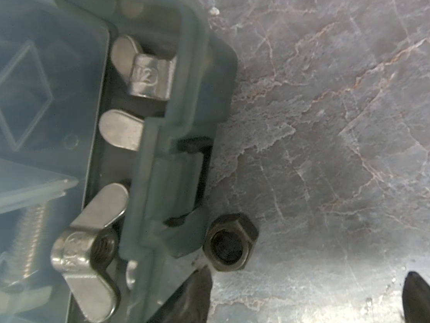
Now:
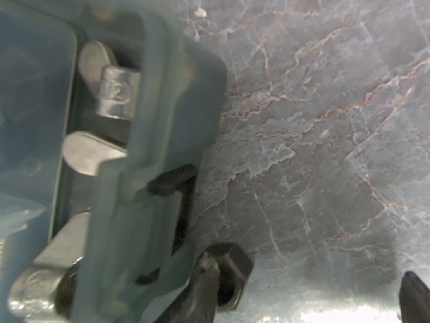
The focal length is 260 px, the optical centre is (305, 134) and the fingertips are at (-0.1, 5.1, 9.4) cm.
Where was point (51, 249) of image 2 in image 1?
[85, 215]
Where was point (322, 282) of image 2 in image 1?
[320, 243]
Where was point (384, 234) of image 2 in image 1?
[373, 199]
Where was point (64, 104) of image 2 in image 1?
[97, 90]
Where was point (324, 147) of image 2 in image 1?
[320, 125]
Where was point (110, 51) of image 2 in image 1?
[138, 44]
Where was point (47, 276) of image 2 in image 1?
[83, 236]
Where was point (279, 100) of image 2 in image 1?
[282, 84]
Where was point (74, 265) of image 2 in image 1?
[106, 228]
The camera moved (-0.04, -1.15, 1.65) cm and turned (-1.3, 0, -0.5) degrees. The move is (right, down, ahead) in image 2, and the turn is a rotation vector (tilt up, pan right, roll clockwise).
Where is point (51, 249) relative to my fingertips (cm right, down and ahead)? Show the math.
Match in image 1: (85, 215)
Lens distortion: small
Corrected for the turn = (85, 215) rotated by (1.3, 0, 0.5) degrees = (86, 207)
Shift in y = 207 - 249 = -42 px
Pixels from centre = 207 - 134 = 73 px
Depth = (focal length · move down - pixels from centre · move ahead) / shift = (260 · (-1.15) - 73 · 1.65) / (-42) = (-299 - 120.45) / (-42) = -419.45 / (-42) = 10.0 cm
Right of the camera ≈ -9.8 cm
Down from the camera ≈ 4.2 cm
From the fingertips = (right, down, depth) - fingertips = (-9.8, 4.2, 10.0) - (-0.1, 5.1, 9.4) = (-9.7, -0.9, 0.6) cm
Between the fingers? no
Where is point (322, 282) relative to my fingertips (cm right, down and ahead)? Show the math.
Match in image 1: (320, 243)
Lens distortion: small
Corrected for the turn = (320, 243) rotated by (1.3, 0, 0.5) degrees = (319, 236)
Shift in y = 236 - 282 = -46 px
Pixels from centre = 236 - 134 = 102 px
Depth = (focal length · move down - pixels from centre · move ahead) / shift = (260 · (-1.15) - 102 · 1.65) / (-46) = (-299 - 168.3) / (-46) = -467.3 / (-46) = 10.2 cm
Right of the camera ≈ 0.7 cm
Down from the camera ≈ 5.4 cm
From the fingertips = (right, down, depth) - fingertips = (0.7, 5.4, 10.2) - (-0.1, 5.1, 9.4) = (0.8, 0.3, 0.8) cm
Between the fingers? maybe
